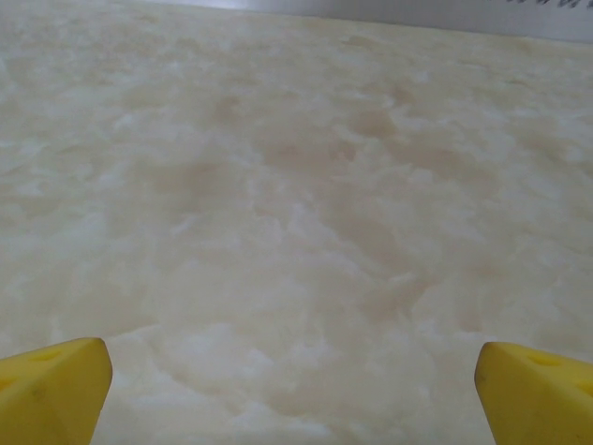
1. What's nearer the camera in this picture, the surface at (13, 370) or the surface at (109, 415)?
the surface at (13, 370)
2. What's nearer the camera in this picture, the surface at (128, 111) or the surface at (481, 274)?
the surface at (481, 274)
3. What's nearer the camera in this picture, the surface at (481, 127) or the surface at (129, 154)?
the surface at (129, 154)
